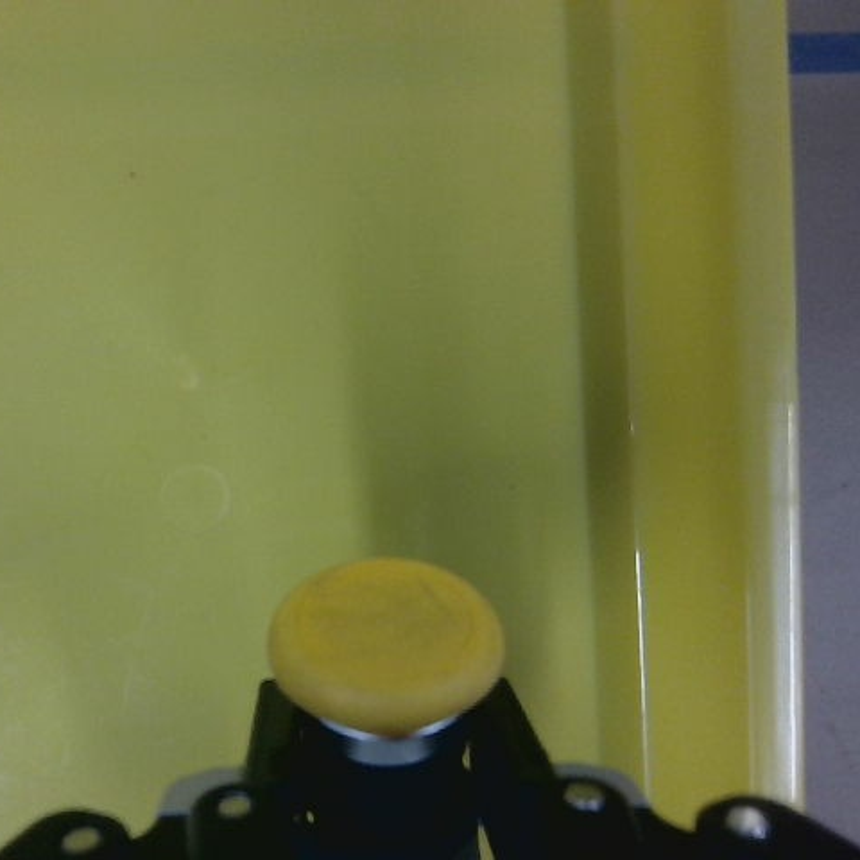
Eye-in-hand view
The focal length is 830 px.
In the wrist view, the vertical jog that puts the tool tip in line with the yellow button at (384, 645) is 25 mm up.
